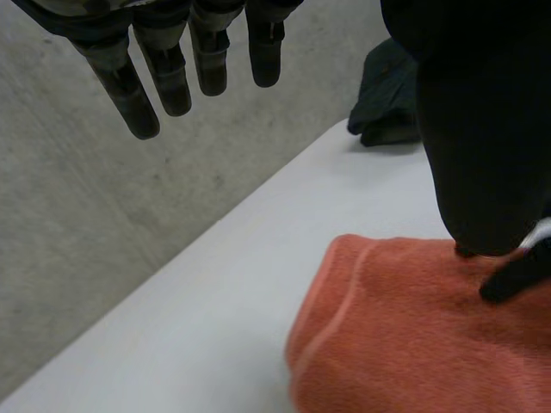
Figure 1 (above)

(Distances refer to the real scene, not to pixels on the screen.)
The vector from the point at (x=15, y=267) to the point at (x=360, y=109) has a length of 0.656 metres.
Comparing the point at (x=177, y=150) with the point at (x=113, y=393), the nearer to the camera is the point at (x=113, y=393).
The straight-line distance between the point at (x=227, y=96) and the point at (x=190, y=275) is 0.406 metres.
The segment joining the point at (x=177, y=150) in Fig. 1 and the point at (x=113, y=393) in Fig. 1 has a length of 0.442 metres.
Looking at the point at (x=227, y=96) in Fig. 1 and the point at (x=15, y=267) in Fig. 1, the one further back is the point at (x=227, y=96) in Fig. 1.
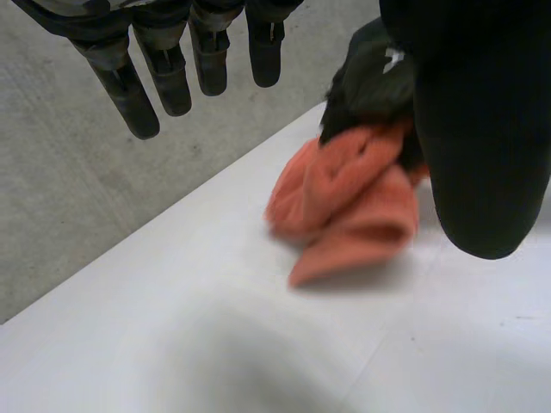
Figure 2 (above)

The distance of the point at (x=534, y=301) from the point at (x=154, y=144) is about 0.640 metres.
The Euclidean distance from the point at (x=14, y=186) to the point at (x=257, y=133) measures 0.510 metres.
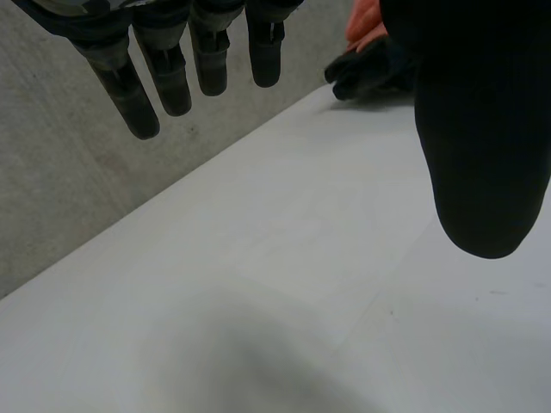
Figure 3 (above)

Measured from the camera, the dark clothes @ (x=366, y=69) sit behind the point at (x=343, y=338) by 0.365 metres.
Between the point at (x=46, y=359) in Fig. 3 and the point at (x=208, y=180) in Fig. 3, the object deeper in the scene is the point at (x=208, y=180) in Fig. 3.
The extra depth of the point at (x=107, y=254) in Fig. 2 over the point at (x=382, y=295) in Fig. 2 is 0.320 metres.
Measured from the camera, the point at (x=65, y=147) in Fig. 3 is 0.582 metres away.
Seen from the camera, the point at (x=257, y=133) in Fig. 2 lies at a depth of 0.846 metres.
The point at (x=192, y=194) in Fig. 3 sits 0.626 metres from the camera.
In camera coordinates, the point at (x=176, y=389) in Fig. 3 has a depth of 0.269 metres.
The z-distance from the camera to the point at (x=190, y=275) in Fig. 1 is 0.579 metres.
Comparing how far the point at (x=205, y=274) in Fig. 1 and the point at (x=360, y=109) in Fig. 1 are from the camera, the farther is the point at (x=360, y=109) in Fig. 1.
